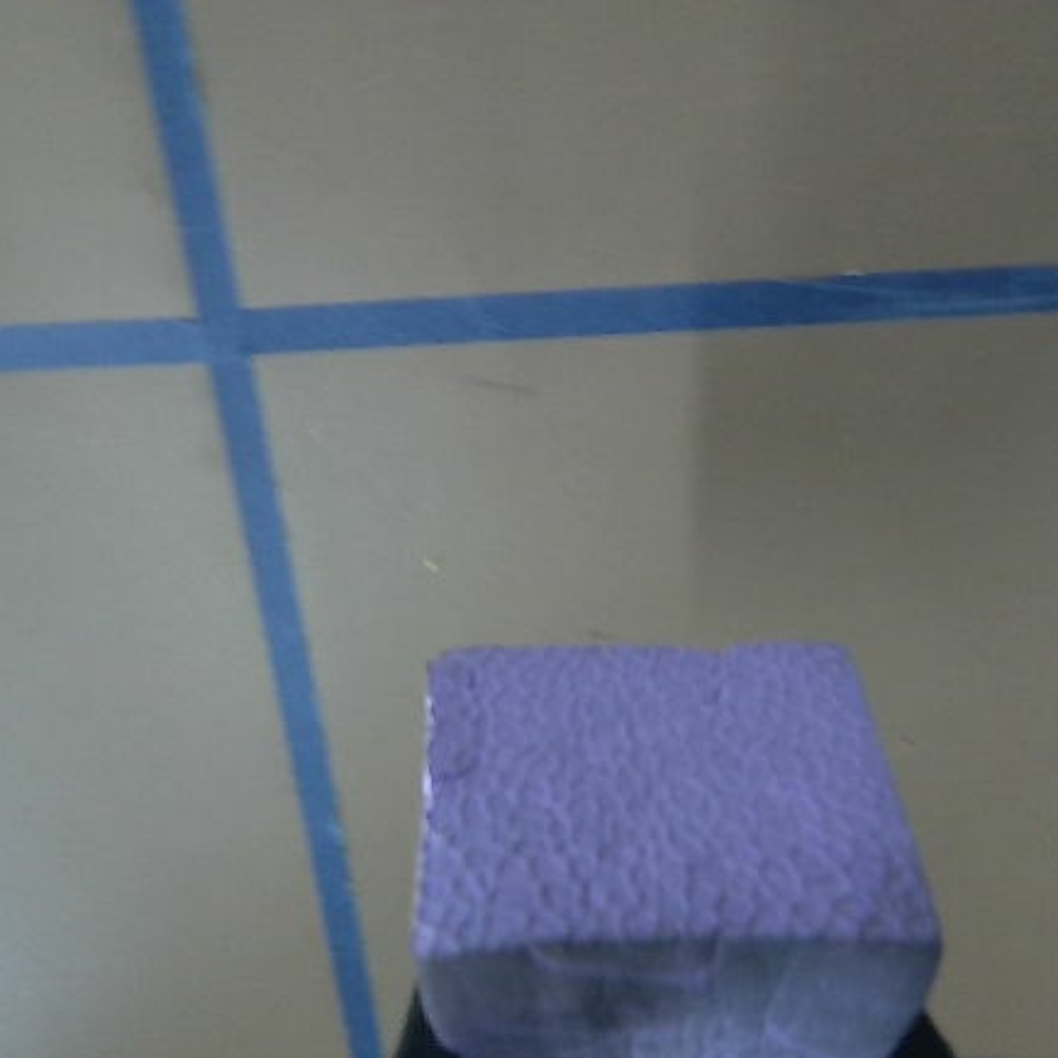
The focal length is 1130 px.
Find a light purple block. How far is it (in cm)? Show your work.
Location: (674, 939)
Edge pixels: (418, 906), (932, 906)
Size in pixels = 932 - 418 = 514 px
Actual size ~ 5.2 cm
Depth = focal length * actual size / size in pixels = 1130 * 5.2 / 514 = 11.4 cm
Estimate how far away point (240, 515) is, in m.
0.254
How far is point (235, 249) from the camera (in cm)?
22.8
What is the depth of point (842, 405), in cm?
23.7
